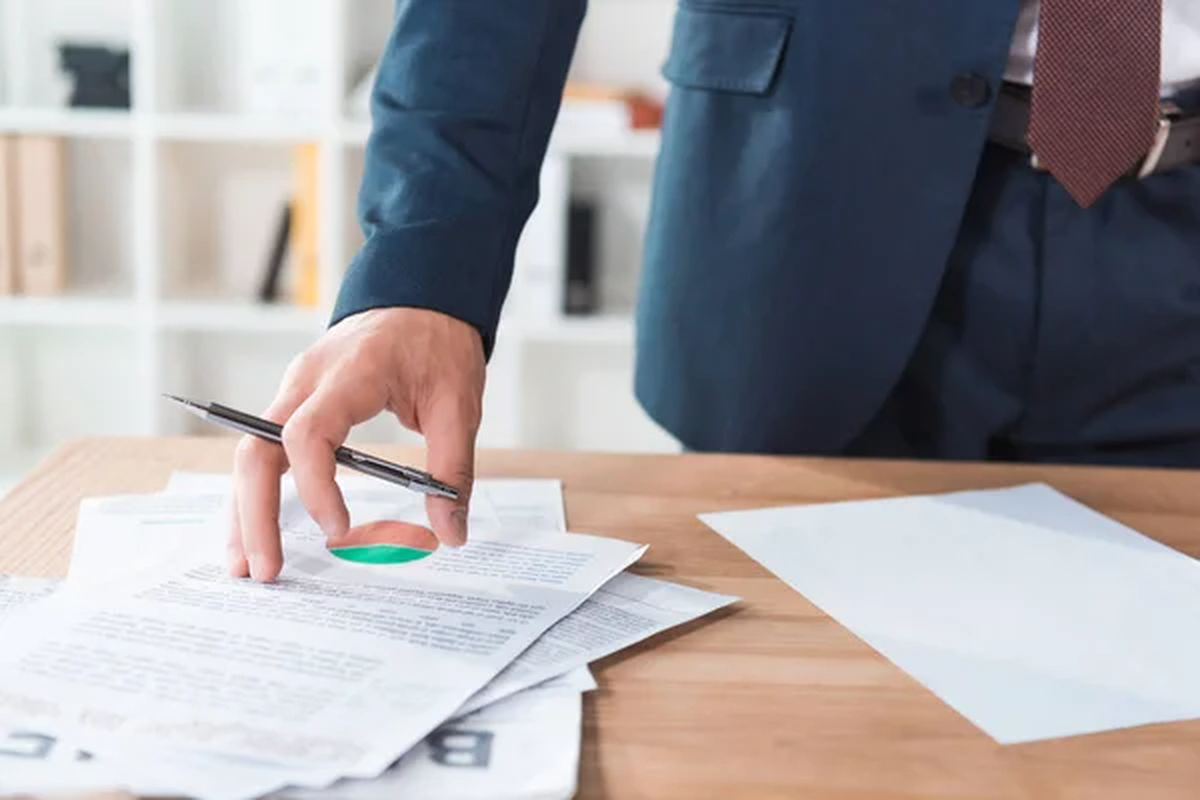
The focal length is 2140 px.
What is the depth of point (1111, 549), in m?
1.073
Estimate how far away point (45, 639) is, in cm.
94.4
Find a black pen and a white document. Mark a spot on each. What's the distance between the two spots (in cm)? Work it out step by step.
Black pen: pixel (339, 455), depth ≈ 102.8 cm
White document: pixel (377, 497), depth ≈ 109.2 cm
Gap across the image ≈ 2.6 cm
Depth gap = 109.2 - 102.8 = 6.4 cm
Straight-line distance = √(gap across the image² + depth gap²) = √(2.6² + 6.4²) = 6.9 cm
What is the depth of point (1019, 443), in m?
1.269
